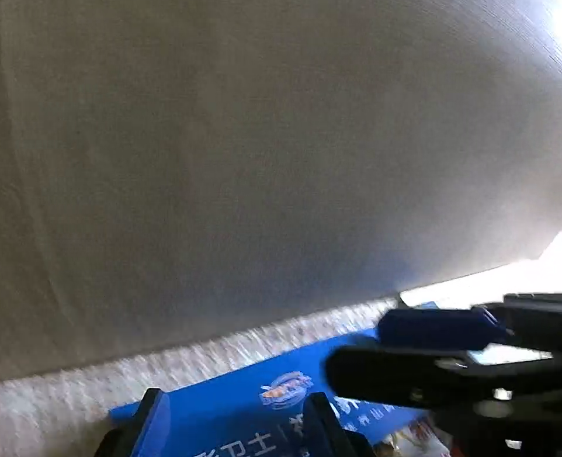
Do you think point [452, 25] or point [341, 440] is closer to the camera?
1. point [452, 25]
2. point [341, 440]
2
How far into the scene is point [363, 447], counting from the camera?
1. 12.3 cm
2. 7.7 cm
2
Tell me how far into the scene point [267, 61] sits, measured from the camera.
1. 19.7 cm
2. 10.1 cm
2
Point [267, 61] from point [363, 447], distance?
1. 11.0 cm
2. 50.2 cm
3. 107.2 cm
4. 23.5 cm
1
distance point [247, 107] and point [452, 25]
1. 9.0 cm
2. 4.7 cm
1
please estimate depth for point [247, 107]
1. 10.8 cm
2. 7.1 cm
1
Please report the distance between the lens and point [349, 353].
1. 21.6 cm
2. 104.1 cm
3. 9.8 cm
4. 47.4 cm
3
